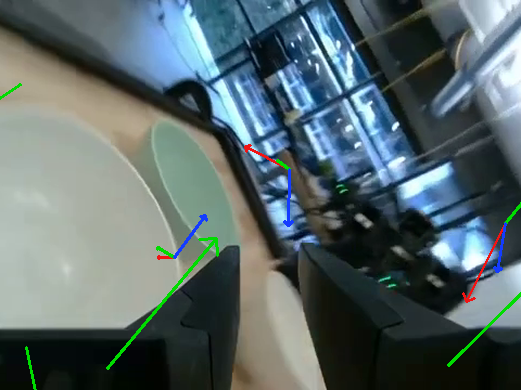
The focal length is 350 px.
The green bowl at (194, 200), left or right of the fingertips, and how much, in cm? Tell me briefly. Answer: It's 5.9 centimetres to the left.
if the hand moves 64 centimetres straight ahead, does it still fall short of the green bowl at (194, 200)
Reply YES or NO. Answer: NO
